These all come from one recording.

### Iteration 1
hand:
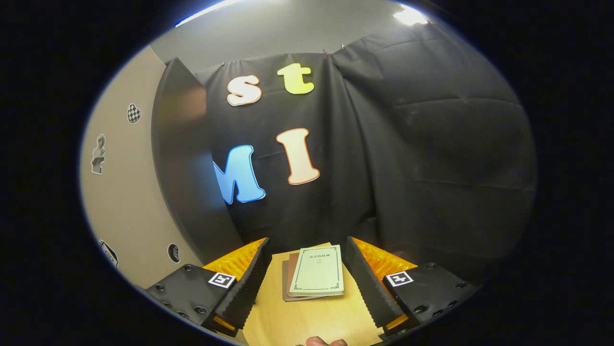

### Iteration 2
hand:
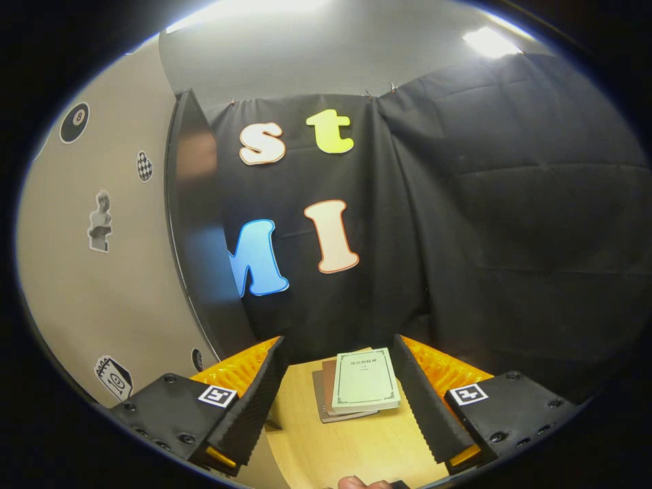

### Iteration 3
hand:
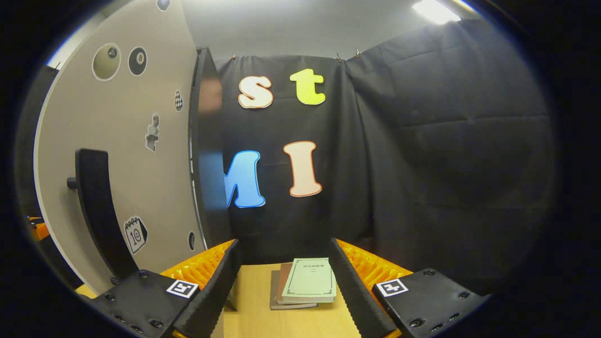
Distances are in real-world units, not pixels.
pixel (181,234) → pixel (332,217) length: 81.2 centimetres
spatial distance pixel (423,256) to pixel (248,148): 105.2 centimetres
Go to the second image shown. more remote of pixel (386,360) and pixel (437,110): pixel (437,110)
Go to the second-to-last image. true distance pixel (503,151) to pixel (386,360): 86.4 centimetres
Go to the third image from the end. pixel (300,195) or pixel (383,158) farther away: pixel (300,195)
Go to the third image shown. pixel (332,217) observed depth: 93.7 centimetres
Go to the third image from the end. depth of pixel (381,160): 66.3 centimetres
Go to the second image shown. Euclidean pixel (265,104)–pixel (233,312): 100.1 centimetres
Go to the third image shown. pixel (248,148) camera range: 85.6 centimetres
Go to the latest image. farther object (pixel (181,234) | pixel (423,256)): pixel (423,256)
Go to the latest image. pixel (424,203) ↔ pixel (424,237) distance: 18.2 centimetres
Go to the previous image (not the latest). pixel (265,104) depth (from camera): 79.6 centimetres
